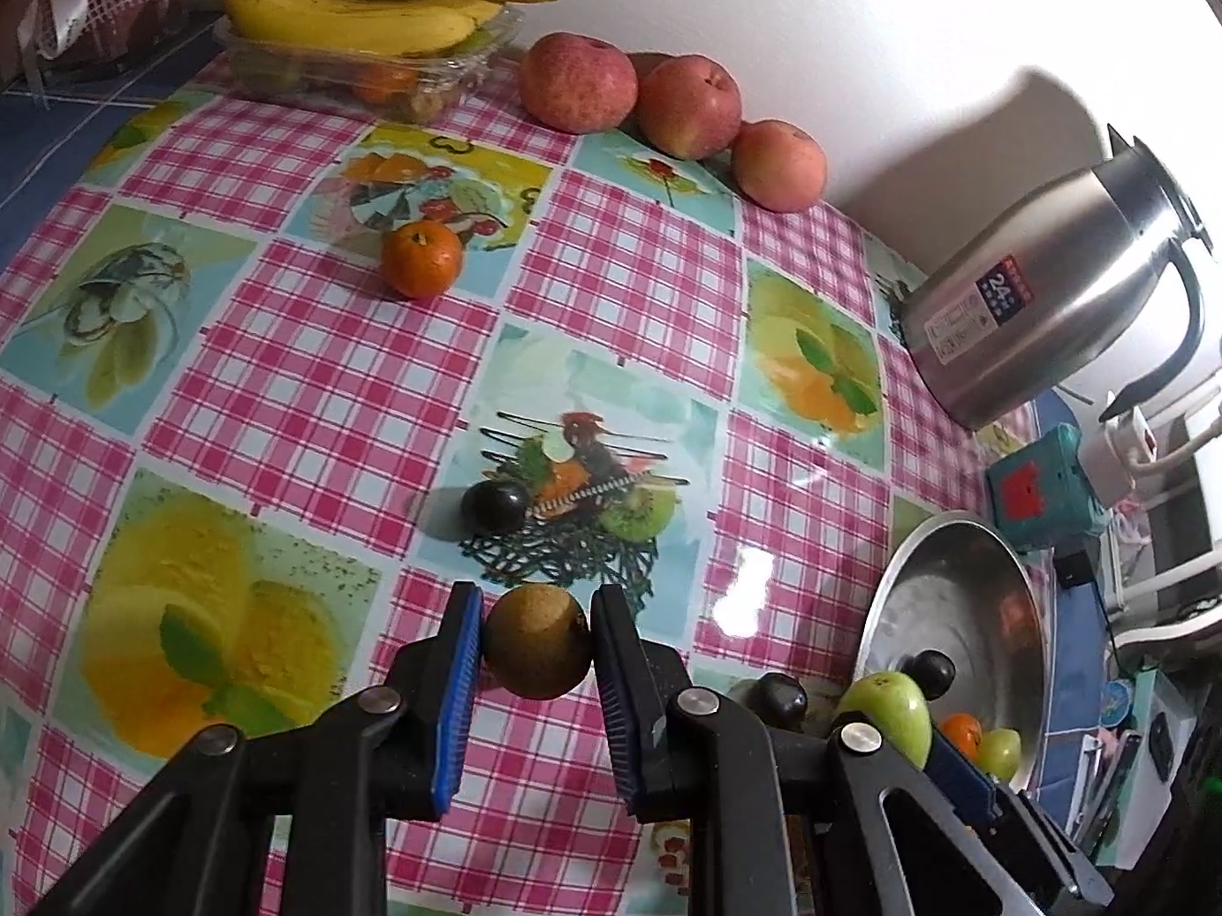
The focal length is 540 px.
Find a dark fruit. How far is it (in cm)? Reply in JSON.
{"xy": [494, 504], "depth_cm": 19.5}
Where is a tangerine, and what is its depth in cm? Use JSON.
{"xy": [421, 257], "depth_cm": 21.8}
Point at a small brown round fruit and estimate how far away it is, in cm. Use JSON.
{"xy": [533, 636], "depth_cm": 10.9}
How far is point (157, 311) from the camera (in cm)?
20.7
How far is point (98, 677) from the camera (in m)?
0.148
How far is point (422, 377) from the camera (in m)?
0.229
